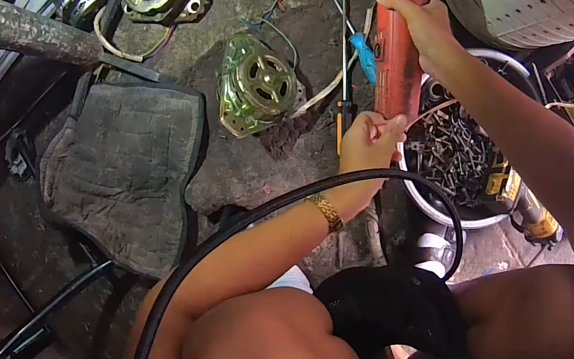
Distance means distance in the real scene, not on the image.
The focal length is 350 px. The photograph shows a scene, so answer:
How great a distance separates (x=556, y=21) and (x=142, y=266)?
0.764m

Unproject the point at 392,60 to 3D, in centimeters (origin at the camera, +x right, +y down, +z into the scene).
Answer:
(12.3, -14.1, 38.4)

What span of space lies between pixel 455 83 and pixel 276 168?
0.346 m

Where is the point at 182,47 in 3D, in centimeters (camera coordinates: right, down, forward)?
(-20.0, -23.7, 59.5)

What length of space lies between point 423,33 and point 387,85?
0.262 ft

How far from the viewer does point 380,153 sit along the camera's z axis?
0.393 meters

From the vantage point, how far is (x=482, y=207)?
50.2 cm

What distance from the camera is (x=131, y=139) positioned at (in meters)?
0.579

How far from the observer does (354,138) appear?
40.7 cm

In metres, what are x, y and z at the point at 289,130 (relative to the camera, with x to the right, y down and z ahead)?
(0.004, -0.084, 0.602)

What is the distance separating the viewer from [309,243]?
1.207ft

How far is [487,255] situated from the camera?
63.2 cm

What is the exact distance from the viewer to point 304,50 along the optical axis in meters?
0.579

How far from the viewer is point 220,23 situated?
23.05 inches

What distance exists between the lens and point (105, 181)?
0.577 metres
